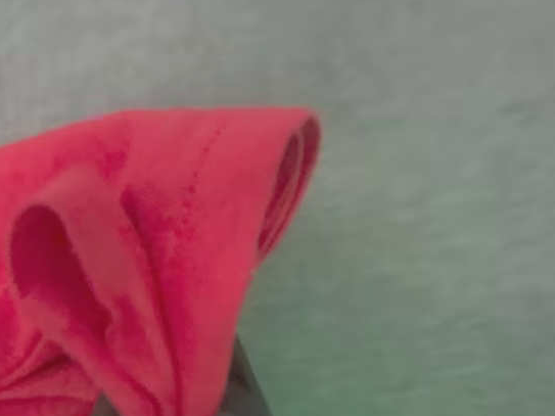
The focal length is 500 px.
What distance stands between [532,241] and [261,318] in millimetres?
72

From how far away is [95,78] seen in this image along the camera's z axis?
0.153 metres

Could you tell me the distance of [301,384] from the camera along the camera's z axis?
13.4 cm

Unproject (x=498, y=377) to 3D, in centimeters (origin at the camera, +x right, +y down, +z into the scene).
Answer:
(5.4, 4.2, 13.7)

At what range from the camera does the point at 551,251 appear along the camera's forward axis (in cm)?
14.4

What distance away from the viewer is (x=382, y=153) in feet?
0.480

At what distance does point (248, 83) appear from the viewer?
5.94 inches

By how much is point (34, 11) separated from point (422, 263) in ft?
0.472

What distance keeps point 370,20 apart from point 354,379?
0.101m

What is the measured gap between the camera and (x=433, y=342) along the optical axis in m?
0.137

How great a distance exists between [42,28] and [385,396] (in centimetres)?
15.2

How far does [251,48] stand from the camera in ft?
0.506

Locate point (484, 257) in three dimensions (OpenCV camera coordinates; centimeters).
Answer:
(5.2, 1.3, 14.2)

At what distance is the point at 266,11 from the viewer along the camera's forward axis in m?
0.157

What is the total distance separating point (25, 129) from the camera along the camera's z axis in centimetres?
14.8

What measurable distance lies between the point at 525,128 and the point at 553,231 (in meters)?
0.028

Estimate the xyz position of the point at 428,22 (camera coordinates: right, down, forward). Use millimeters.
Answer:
(42, -53, 157)

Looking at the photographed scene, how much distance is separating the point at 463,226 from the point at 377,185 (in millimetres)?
24
